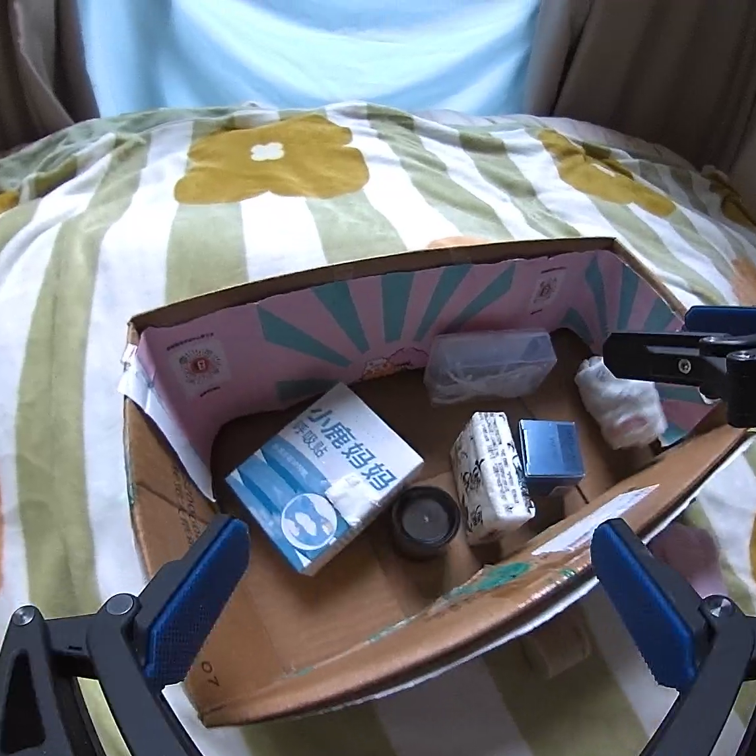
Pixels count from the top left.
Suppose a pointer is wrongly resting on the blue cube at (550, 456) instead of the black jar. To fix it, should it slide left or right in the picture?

left

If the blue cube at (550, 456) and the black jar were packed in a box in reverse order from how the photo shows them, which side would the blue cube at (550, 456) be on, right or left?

left

